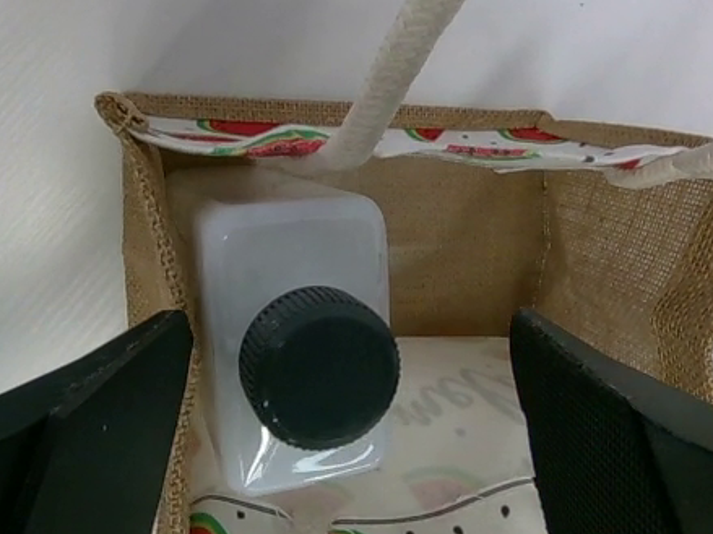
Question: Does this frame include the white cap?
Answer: no

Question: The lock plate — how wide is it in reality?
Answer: I can't spot any lock plate.

